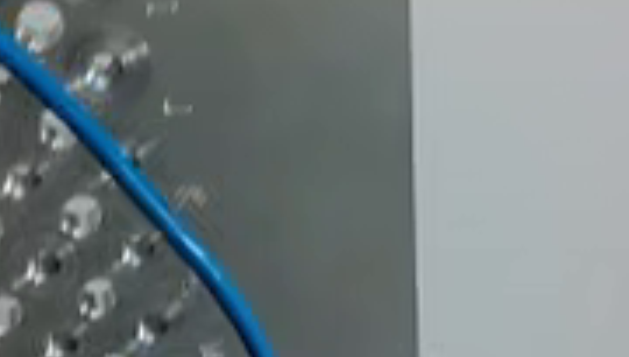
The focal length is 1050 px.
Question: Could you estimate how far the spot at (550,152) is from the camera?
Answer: 1042 mm

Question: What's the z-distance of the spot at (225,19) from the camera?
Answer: 205 mm

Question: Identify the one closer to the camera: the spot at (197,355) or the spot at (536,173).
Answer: the spot at (197,355)

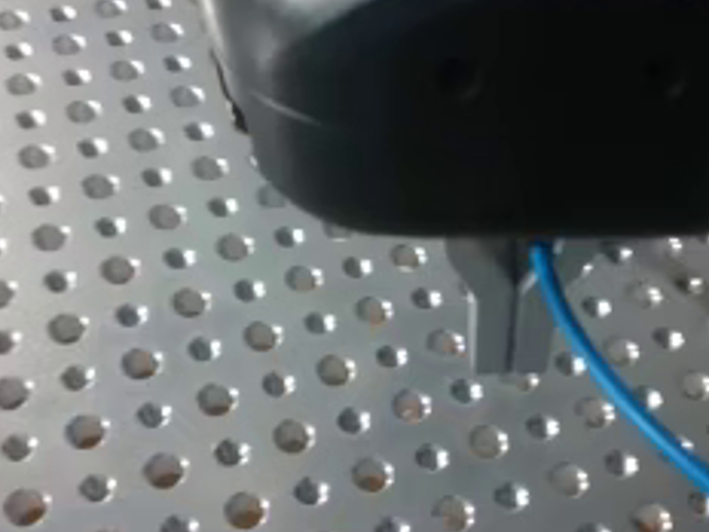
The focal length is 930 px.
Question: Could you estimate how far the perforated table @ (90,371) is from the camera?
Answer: 222 mm

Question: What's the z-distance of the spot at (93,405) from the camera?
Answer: 216 mm

